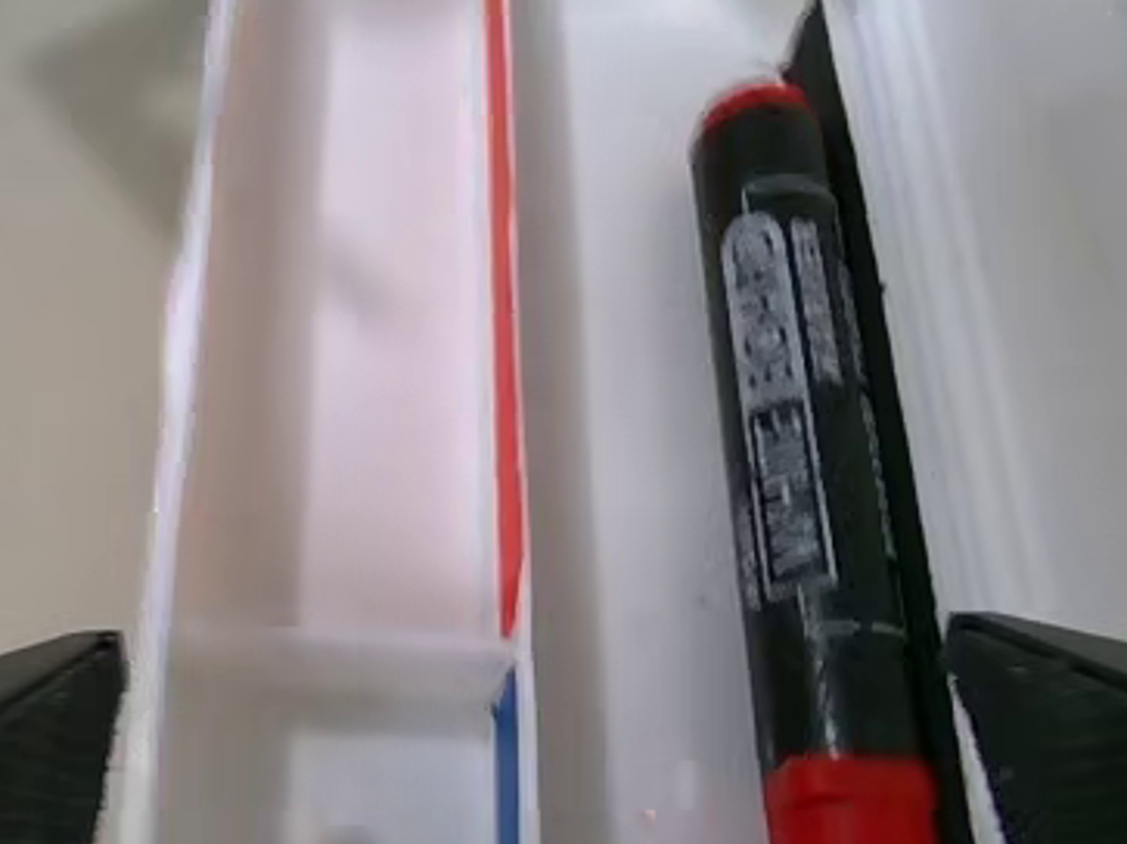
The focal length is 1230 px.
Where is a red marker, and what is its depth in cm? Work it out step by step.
Location: (821, 718)
Endpoints: (743, 608), (900, 589)
Apparent size = √((900 - 743)² + (608 - 589)²) = 158 px
True size ≈ 1.7 cm
Distance = focal length · true size / apparent size = 1230 · 1.7 / 158 = 13.2 cm
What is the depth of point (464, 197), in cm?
17.1
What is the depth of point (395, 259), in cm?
16.8
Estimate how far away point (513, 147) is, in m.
0.174
